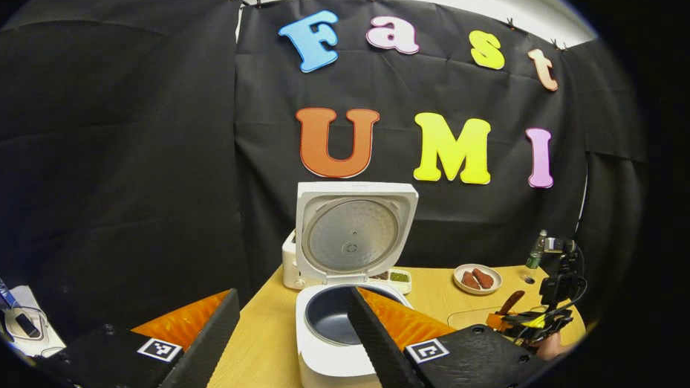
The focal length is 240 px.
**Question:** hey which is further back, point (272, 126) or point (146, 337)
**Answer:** I think point (272, 126).

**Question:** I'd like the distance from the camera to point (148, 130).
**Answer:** About 0.508 meters from the camera.

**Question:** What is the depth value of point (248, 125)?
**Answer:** 0.841 meters.

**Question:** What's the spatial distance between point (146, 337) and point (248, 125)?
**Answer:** That's roughly 0.924 meters.

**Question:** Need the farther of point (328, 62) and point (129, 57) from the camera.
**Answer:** Point (328, 62) is more distant.

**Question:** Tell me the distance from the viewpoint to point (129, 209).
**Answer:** Close to 0.482 meters.

